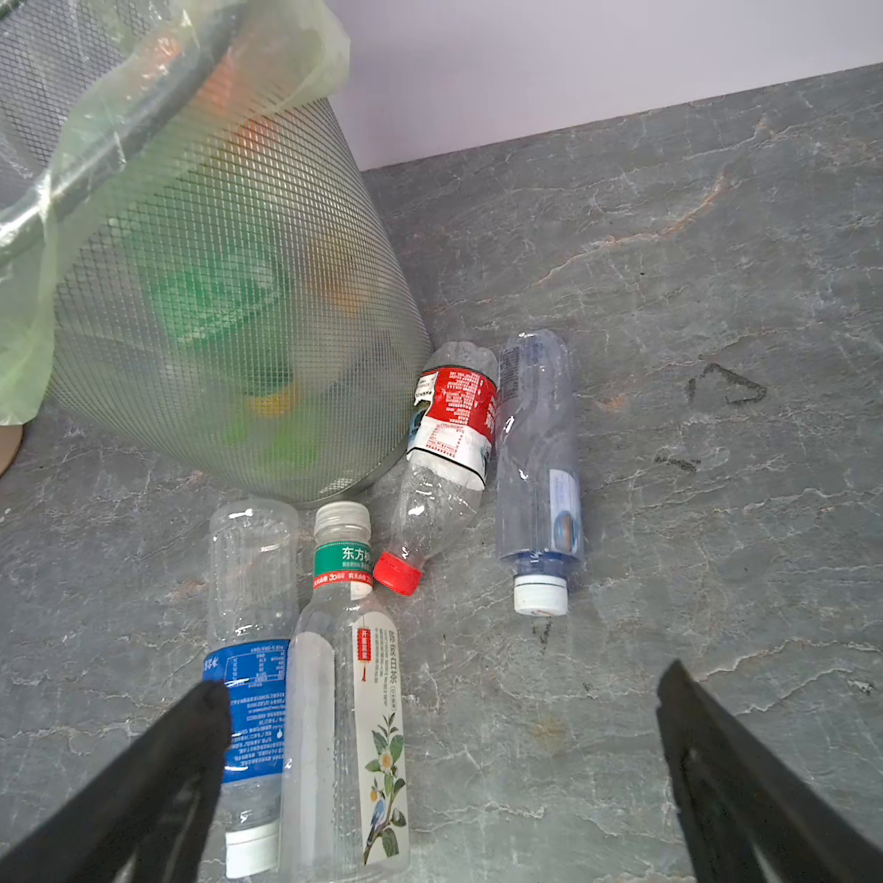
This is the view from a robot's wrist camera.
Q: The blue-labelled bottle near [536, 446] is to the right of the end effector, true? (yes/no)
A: yes
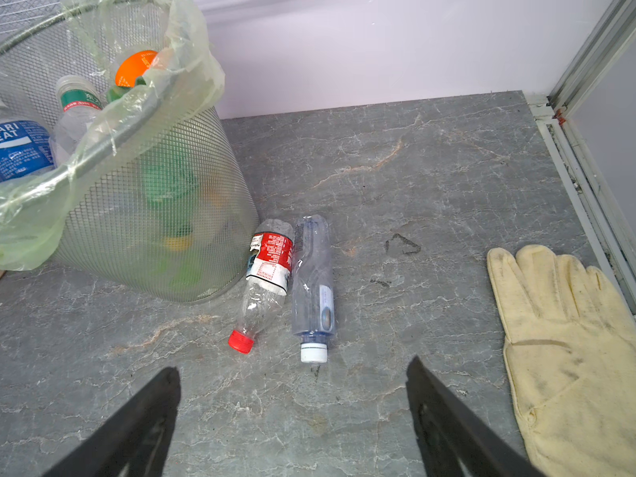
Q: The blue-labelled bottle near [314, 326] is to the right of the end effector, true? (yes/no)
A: yes
